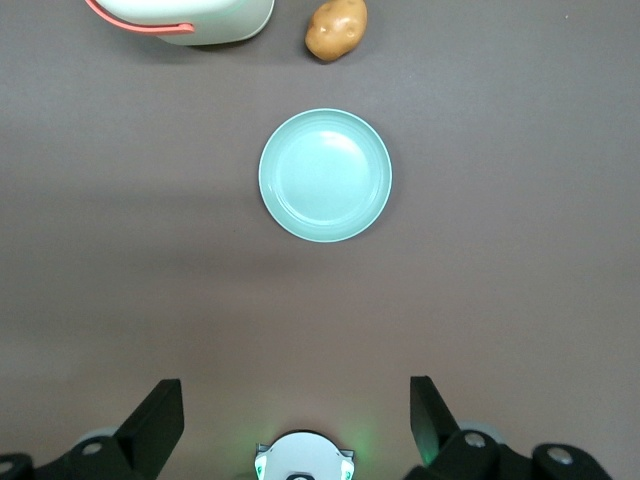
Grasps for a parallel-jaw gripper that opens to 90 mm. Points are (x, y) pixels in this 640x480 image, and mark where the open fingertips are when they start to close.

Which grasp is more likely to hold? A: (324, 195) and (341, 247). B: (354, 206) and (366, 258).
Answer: A

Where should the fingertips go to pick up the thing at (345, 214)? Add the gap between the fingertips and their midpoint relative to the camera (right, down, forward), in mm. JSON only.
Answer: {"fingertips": [[334, 245], [335, 194]], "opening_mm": 83, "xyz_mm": [17, -32, 618]}

